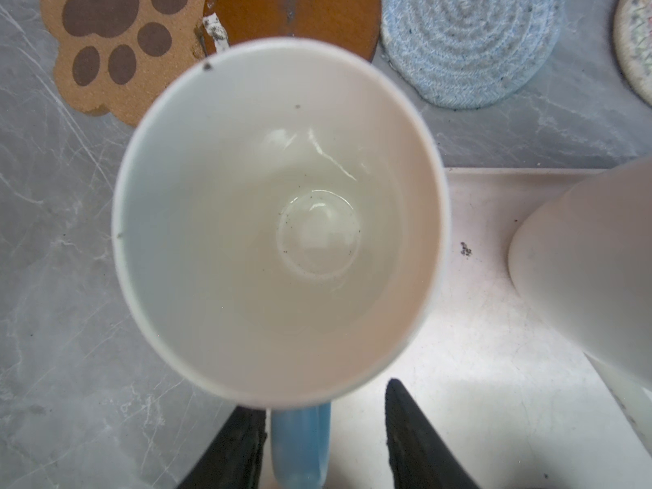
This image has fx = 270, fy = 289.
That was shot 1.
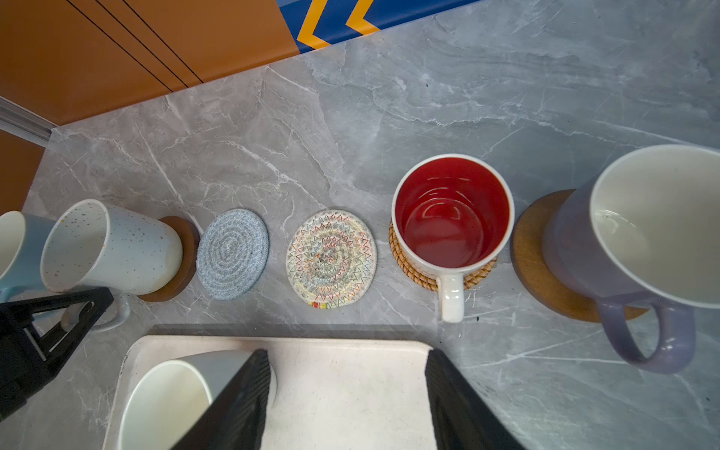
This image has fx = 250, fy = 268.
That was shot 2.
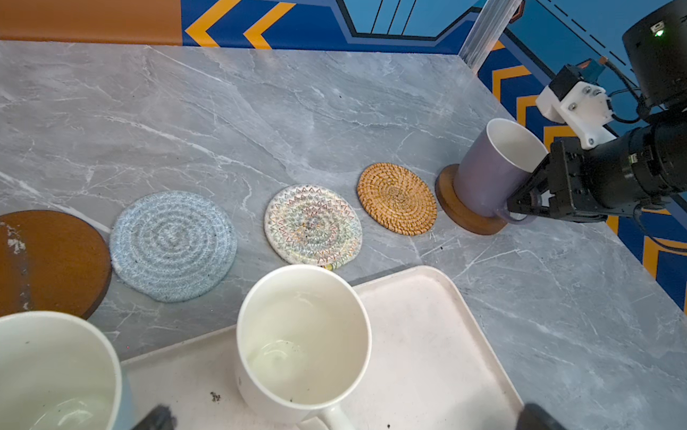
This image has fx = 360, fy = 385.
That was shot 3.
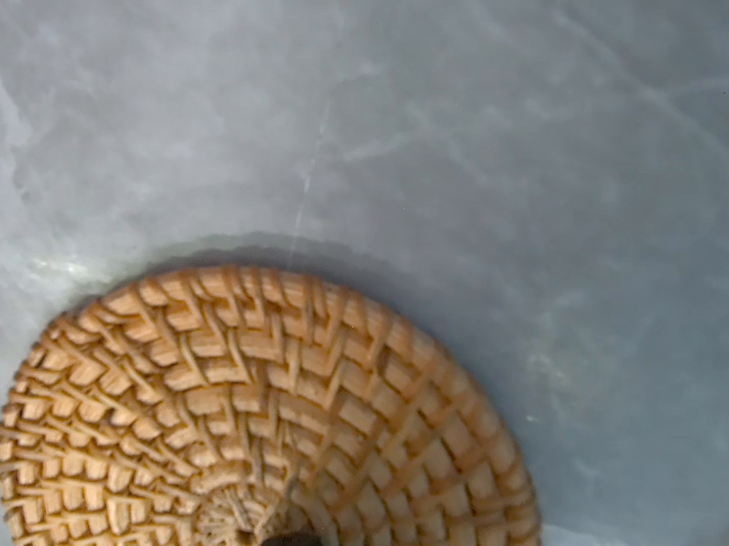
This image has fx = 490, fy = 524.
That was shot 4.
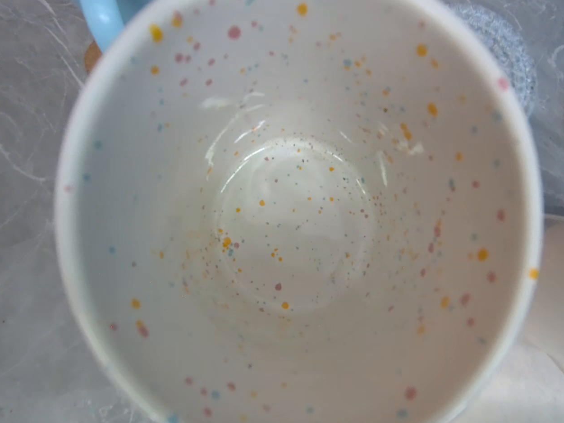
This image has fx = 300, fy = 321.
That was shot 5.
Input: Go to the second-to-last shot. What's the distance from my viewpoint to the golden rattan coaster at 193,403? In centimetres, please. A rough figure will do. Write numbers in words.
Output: Nine centimetres.
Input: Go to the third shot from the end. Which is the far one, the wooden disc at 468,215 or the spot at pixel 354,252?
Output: The wooden disc at 468,215.
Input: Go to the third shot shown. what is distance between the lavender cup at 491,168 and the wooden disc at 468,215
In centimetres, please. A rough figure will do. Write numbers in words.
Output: Seven centimetres.
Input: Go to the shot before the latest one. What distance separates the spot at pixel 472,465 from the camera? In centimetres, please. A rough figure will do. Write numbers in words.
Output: Nine centimetres.
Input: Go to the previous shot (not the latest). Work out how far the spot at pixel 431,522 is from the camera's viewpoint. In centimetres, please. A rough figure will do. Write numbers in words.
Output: Nine centimetres.
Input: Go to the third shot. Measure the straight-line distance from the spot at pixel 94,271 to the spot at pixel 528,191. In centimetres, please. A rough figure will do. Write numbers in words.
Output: Forty-three centimetres.
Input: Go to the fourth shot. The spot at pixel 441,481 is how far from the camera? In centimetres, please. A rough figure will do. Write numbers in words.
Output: Nine centimetres.
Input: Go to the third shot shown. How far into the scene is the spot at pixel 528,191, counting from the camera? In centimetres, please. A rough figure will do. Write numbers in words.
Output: Forty centimetres.
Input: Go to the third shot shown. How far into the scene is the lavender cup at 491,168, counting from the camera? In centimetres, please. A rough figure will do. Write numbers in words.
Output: Forty-two centimetres.
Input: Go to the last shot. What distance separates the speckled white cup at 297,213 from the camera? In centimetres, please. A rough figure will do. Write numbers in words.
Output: Fourteen centimetres.
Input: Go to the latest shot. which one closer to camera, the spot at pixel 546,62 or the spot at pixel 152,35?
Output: The spot at pixel 152,35.
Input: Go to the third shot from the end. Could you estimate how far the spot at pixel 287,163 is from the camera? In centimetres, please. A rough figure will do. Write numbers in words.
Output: Forty-three centimetres.
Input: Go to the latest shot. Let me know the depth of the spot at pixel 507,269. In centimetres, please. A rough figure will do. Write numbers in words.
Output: Six centimetres.
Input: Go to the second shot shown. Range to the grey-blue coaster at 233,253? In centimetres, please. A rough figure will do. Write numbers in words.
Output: Thirty-two centimetres.
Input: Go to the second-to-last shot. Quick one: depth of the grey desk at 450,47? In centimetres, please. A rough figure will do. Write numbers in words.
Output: Seven centimetres.
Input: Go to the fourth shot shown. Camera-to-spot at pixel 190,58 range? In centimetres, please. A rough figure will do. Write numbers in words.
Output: Seven centimetres.
